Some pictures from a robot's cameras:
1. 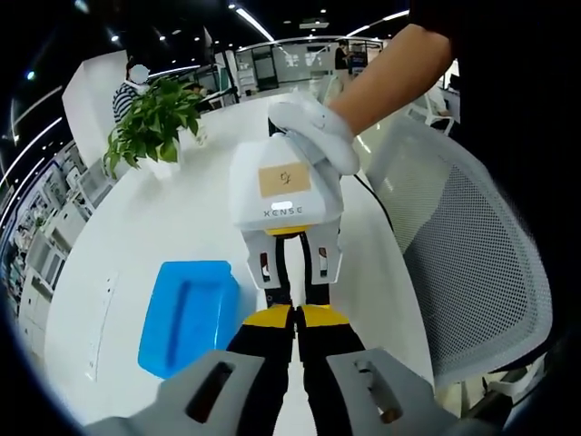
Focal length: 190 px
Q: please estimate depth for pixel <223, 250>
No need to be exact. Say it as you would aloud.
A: Thirty-one centimetres.
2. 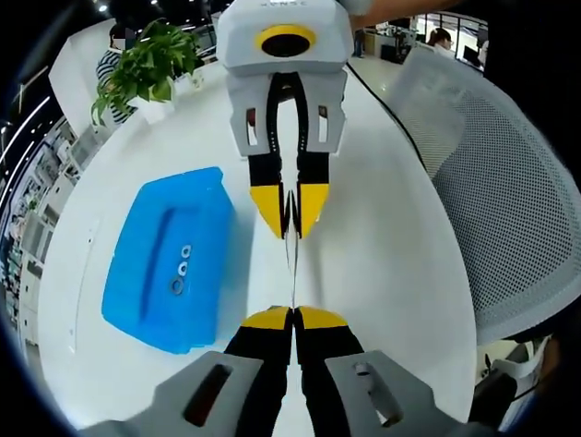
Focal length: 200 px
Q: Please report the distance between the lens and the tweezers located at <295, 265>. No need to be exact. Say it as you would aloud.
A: Seventeen centimetres.
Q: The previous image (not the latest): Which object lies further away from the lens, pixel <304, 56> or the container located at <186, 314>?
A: Pixel <304, 56>.
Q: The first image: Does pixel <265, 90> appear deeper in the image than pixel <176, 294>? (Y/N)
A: Y.
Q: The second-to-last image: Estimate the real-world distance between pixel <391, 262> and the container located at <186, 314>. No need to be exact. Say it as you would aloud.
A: Thirty-two centimetres.
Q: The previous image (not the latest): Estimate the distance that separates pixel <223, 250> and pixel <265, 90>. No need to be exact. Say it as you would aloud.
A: Six hundred twenty-six centimetres.
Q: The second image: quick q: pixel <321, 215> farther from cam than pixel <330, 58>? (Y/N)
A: Y.
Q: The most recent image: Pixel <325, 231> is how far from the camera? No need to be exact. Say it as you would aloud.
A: Eighteen centimetres.
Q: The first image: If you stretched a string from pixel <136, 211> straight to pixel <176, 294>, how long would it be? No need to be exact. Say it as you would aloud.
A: Forty-one centimetres.
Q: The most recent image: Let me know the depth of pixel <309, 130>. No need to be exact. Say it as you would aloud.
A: Twelve centimetres.
